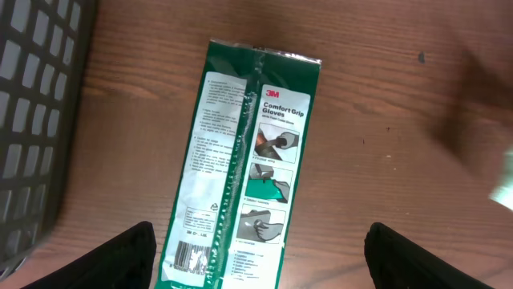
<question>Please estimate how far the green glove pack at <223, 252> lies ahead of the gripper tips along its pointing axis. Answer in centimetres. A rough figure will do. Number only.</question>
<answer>13</answer>
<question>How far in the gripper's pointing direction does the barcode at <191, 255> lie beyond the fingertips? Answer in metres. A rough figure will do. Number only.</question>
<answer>0.13</answer>
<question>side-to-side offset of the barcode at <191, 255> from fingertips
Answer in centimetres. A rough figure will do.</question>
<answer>left 7</answer>
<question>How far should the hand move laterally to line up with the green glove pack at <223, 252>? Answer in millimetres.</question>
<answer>left 38</answer>
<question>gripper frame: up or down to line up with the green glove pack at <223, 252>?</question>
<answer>down</answer>
